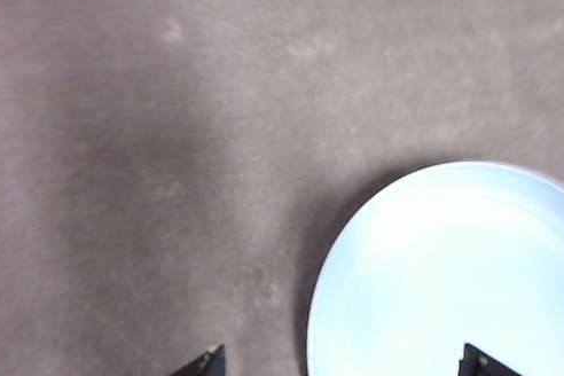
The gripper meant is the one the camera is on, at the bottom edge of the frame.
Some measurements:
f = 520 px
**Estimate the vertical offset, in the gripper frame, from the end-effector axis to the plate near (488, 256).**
3.0 centimeters down.

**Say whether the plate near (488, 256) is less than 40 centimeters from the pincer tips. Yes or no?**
Yes.

